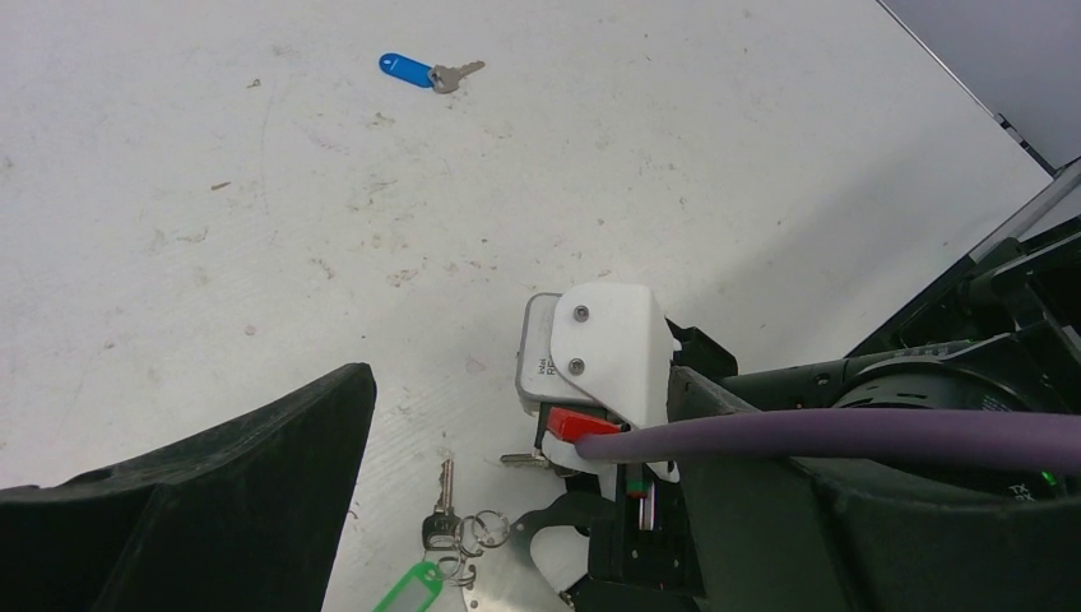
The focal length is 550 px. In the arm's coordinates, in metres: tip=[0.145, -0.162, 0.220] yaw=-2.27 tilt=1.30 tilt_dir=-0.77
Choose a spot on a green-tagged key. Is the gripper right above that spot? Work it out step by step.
Green-tagged key: at (418, 587)
Spot straight below the gripper: (453, 473)
Error right in the image ≈ -0.015 m
Error up in the image ≈ -0.064 m
Image right, in the arm's axes = (cos(yaw), sin(yaw)) = (cos(-2.27), sin(-2.27)) = (-0.644, -0.765)
Image up, in the arm's axes = (-sin(yaw), cos(yaw)) = (0.765, -0.644)
Move = error right · image right + error up · image up = -0.015 · (-0.644, -0.765) + (-0.064) · (0.765, -0.644) = (-0.039, 0.053) m
Goal = tip + move = (0.145, -0.162) + (-0.039, 0.053) = (0.106, -0.109) m
Distance to move = √((-0.039)² + 0.053²) = 0.066 m
Lined up (within 0.02 m)? 0.066 ≥ 0.02, so no
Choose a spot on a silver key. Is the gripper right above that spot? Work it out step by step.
Silver key: at (444, 77)
Spot straight below the gripper: (453, 473)
Error right in the image ≈ -0.029 m
Error up in the image ≈ 0.310 m
Image right, in the arm's axes = (cos(yaw), sin(yaw)) = (cos(-2.27), sin(-2.27)) = (-0.644, -0.765)
Image up, in the arm's axes = (-sin(yaw), cos(yaw)) = (0.765, -0.644)
Move = error right · image right + error up · image up = -0.029 · (-0.644, -0.765) + 0.310 · (0.765, -0.644) = (0.256, -0.177) m
Goal = tip + move = (0.145, -0.162) + (0.256, -0.177) = (0.401, -0.339) m
Distance to move = √(0.256² + (-0.177)²) = 0.311 m
Lined up (within 0.02 m)? 0.311 ≥ 0.02, so no
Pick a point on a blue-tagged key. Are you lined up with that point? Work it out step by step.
Blue-tagged key: at (399, 66)
Spot straight below the gripper: (453, 473)
Error right in the image ≈ -0.065 m
Error up in the image ≈ 0.314 m
Image right, in the arm's axes = (cos(yaw), sin(yaw)) = (cos(-2.27), sin(-2.27)) = (-0.644, -0.765)
Image up, in the arm's axes = (-sin(yaw), cos(yaw)) = (0.765, -0.644)
Move = error right · image right + error up · image up = -0.065 · (-0.644, -0.765) + 0.314 · (0.765, -0.644) = (0.282, -0.152) m
Goal = tip + move = (0.145, -0.162) + (0.282, -0.152) = (0.427, -0.314) m
Distance to move = √(0.282² + (-0.152)²) = 0.320 m
Lined up (within 0.02 m)? 0.320 ≥ 0.02, so no
